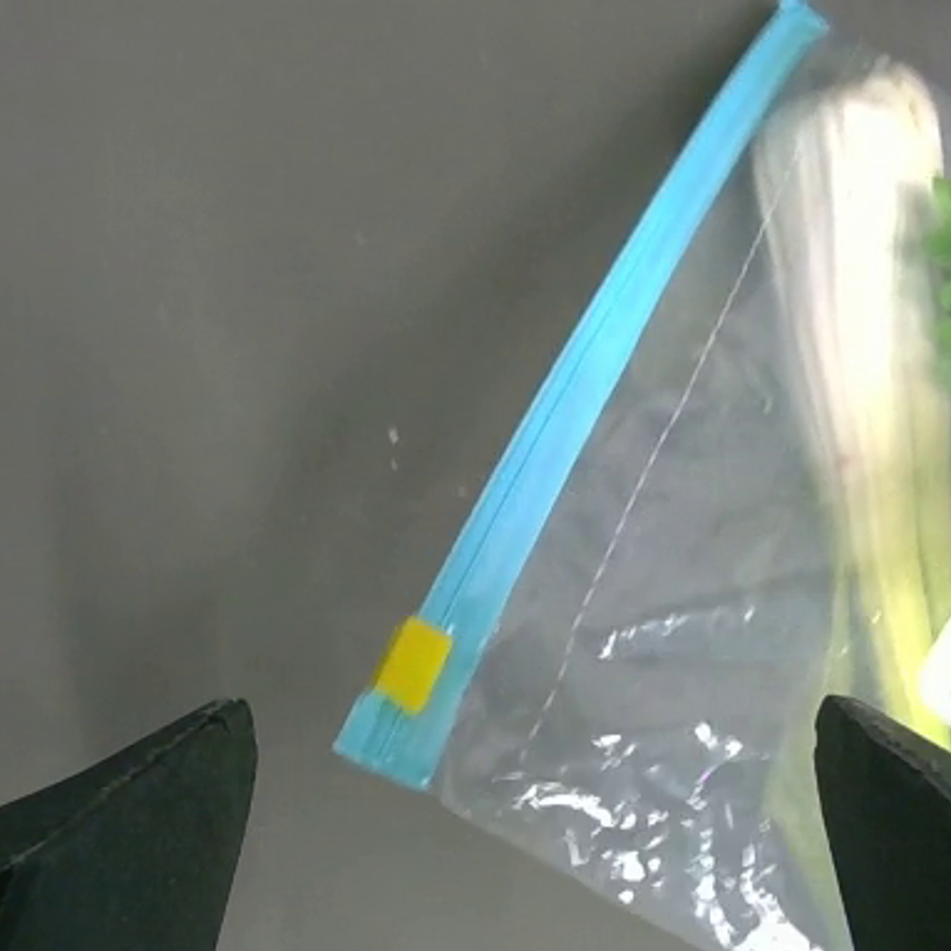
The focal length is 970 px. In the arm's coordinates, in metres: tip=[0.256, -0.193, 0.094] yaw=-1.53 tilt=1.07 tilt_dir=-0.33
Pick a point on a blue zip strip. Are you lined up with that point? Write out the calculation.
Blue zip strip: pixel (393, 743)
Spot straight below the gripper: (435, 716)
Gap right in the image: about -0.007 m
Gap up in the image: about -0.005 m
Image right, in the arm's axes = (cos(yaw), sin(yaw)) = (cos(-1.53), sin(-1.53)) = (0.041, -0.999)
Image up, in the arm's axes = (-sin(yaw), cos(yaw)) = (0.999, 0.041)
Move = gap right * image right + gap up * image up = -0.007 * (0.041, -0.999) + (-0.005) * (0.999, 0.041) = (-0.005, 0.007) m
Target = tip + move = (0.256, -0.193) + (-0.005, 0.007) = (0.251, -0.186) m
Distance to move = sqrt((-0.005)^2 + 0.007^2) = 0.009 m
Lined up (within 0.02 m)? 0.009 < 0.02, so yes
